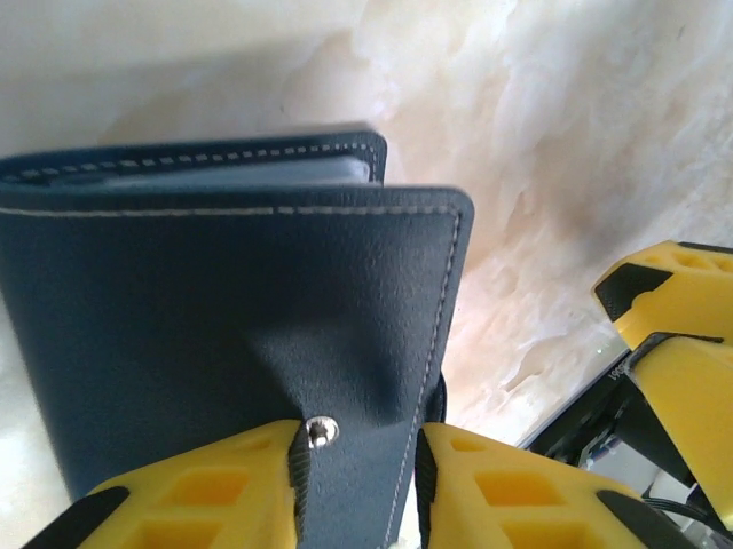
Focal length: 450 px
### Depth estimate for point (67, 182), please. Answer in mm. A rough figure will do. Tell me briefly.
By my estimate, point (67, 182) is 74 millimetres from the camera.

### Estimate the real-world distance between point (667, 225) and point (245, 273). Answer in mm. A rough figure will do. Tell me briefly.
Straight-line distance, point (667, 225) to point (245, 273): 265 millimetres.

### Of point (245, 273) and point (669, 227), which lies nearer to the camera? Answer in a sentence.
Between point (245, 273) and point (669, 227), the one more in the foreground is point (245, 273).

